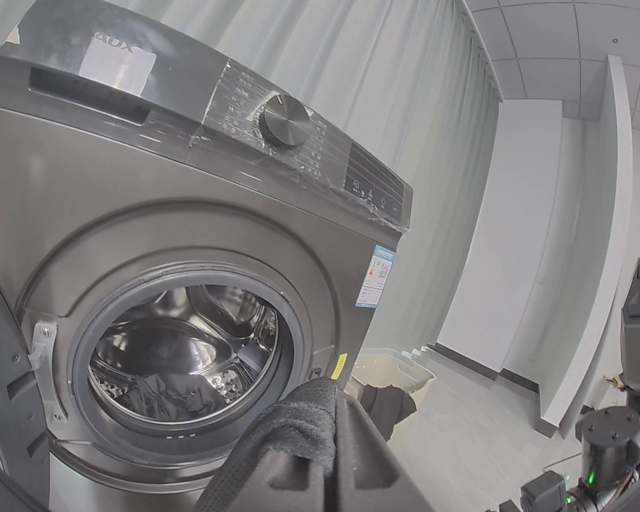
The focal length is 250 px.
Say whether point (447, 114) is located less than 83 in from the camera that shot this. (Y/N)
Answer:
Y
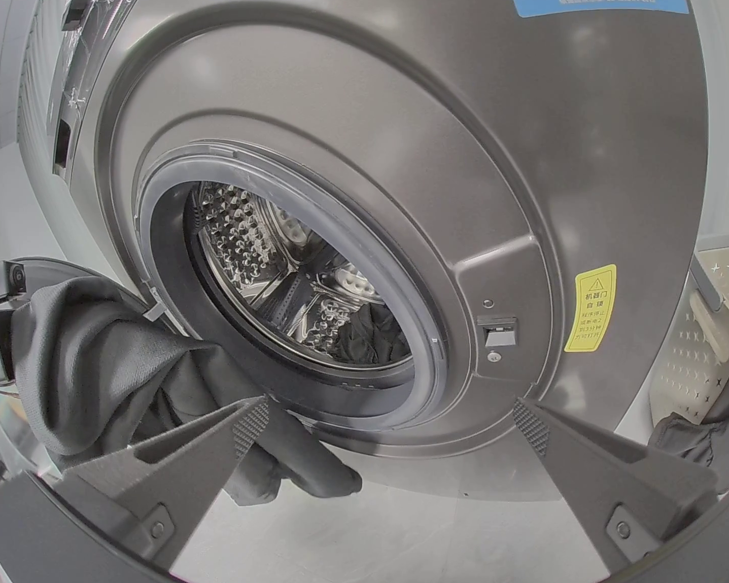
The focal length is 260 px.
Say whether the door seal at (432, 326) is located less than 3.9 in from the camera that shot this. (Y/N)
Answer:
N
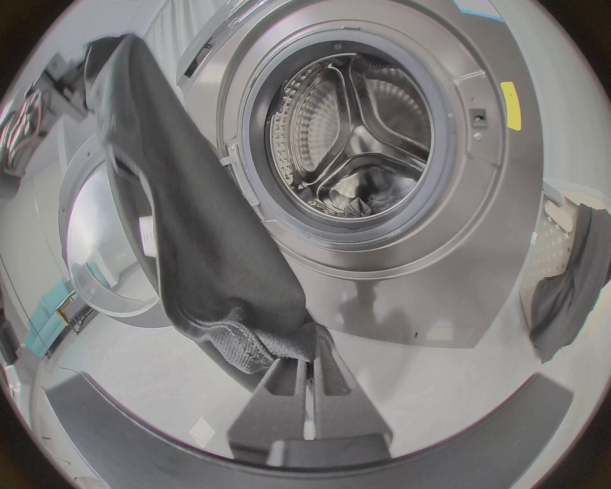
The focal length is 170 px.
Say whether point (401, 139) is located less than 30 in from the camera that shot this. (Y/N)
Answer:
Y
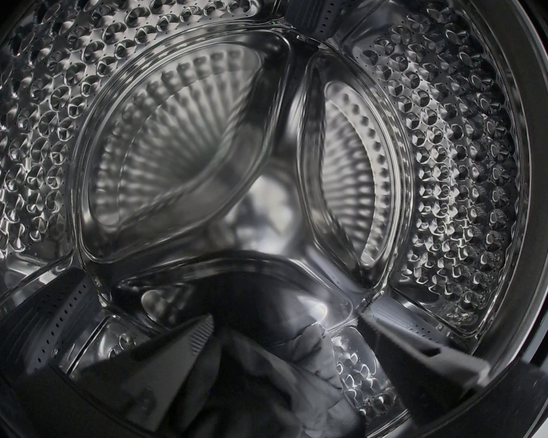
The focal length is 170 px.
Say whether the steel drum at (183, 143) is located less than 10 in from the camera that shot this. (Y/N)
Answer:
Y
